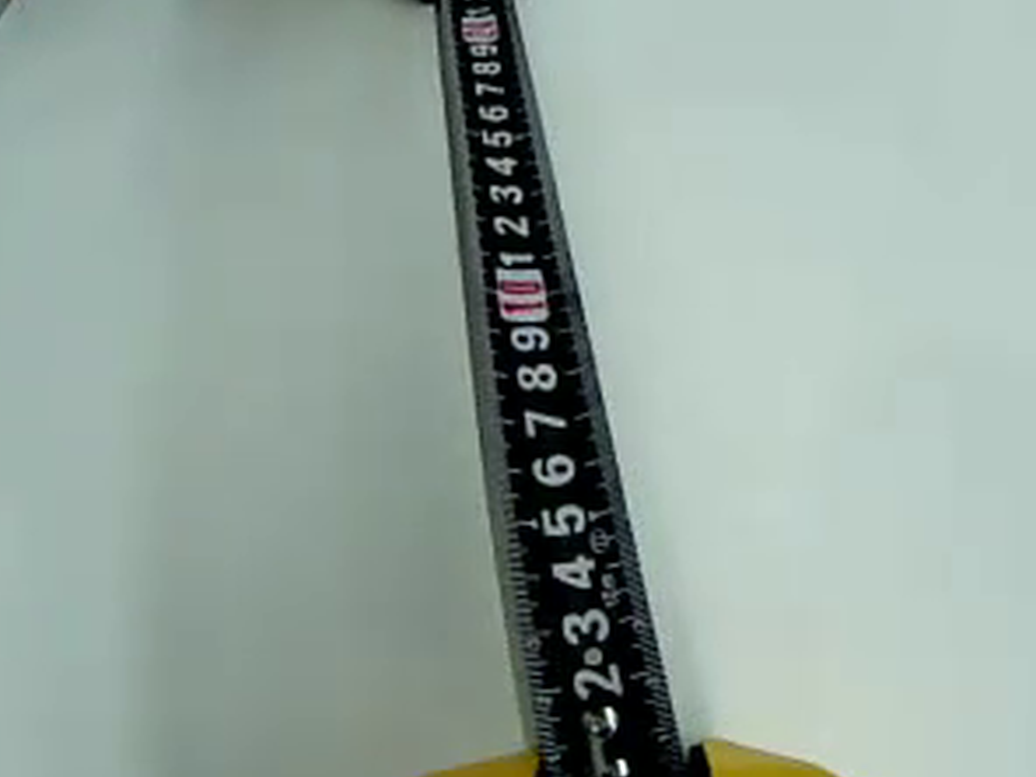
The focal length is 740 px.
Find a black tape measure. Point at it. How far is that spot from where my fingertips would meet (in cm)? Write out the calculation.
Where the fingertips would meet: pixel (652, 740), depth ≈ 12.5 cm
Black tape measure: pixel (582, 624), depth ≈ 12.4 cm
Ahead = object depth − fingertip depth = 12.4 − 12.5 = -0.1 cm
Right of the fingertips ≈ -1.2 cm
Down from the fingertips ≈ -2.3 cm
Total distance = √(ahead² + right² + down²) = √((-0.1)² + (-1.2)² + (-2.3)²) = 2.6 cm
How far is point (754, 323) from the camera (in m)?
0.165
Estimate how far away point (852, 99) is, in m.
0.197
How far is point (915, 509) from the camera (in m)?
0.147
